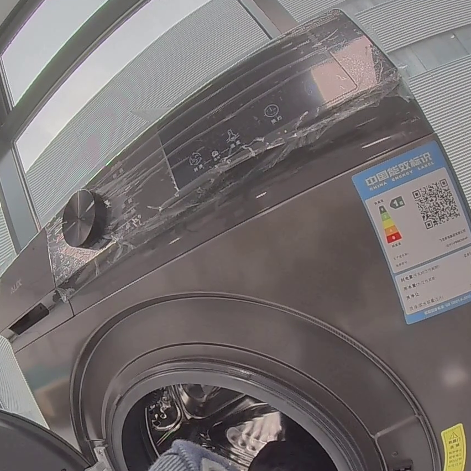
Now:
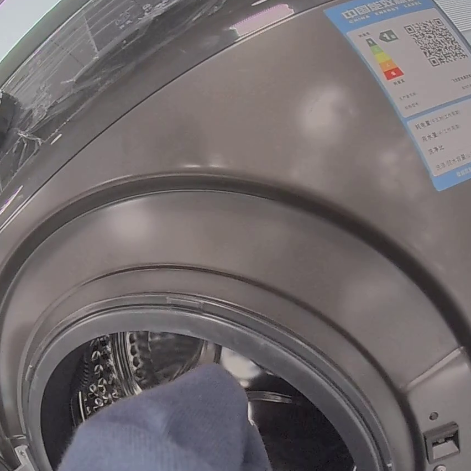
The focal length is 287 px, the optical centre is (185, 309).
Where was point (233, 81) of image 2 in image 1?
[277, 233]
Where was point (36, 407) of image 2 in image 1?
[119, 425]
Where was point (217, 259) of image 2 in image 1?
[259, 349]
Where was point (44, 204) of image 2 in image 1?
[135, 293]
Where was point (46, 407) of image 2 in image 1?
[126, 425]
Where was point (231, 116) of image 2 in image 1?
[274, 260]
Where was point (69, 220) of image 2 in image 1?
[155, 307]
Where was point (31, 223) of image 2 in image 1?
[124, 303]
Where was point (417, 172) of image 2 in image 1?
[395, 310]
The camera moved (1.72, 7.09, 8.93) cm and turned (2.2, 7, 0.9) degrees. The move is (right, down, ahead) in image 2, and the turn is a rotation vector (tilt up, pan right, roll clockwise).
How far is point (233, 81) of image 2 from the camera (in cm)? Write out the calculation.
Same point in image 1: (277, 233)
Lens distortion: too large to triangulate
Depth: about 12.6 cm
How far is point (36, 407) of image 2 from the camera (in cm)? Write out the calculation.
Same point in image 1: (119, 425)
Lens distortion: too large to triangulate
Depth: about 24.6 cm
